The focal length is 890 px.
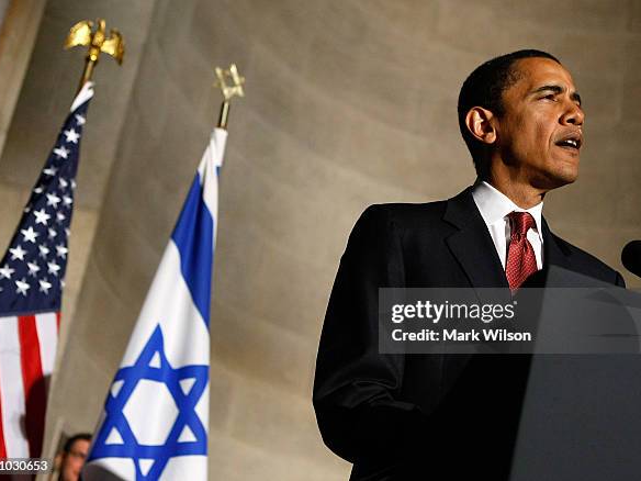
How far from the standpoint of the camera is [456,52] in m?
7.21

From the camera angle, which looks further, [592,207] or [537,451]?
[592,207]

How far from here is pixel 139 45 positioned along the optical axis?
581 centimetres

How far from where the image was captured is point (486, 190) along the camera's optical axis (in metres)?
1.62

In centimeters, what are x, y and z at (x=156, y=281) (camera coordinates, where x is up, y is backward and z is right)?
(-20, -433, -80)

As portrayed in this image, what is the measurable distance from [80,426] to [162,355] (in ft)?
5.13

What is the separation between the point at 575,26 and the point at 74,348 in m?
4.78

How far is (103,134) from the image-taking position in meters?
5.59

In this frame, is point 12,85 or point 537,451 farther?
point 12,85

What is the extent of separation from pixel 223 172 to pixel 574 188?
2.80 m

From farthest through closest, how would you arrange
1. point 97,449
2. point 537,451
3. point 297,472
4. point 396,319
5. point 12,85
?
point 297,472 > point 12,85 > point 97,449 > point 396,319 > point 537,451

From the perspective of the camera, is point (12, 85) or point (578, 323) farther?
point (12, 85)

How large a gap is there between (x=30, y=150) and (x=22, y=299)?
5.11 ft

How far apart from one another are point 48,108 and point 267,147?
1609 millimetres

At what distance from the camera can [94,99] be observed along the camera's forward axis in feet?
18.6

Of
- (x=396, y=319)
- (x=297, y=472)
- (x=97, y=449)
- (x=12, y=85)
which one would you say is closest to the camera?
(x=396, y=319)

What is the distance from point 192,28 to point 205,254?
2.32m

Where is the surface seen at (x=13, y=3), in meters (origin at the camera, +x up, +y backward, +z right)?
(1.32, -4.99, -1.72)

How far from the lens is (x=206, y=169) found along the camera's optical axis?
4733mm

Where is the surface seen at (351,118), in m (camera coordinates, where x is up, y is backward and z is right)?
(0.93, -6.81, 0.24)

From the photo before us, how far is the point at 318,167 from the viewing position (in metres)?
6.67

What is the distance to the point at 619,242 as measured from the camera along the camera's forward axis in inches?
270

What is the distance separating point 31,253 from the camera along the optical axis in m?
4.23
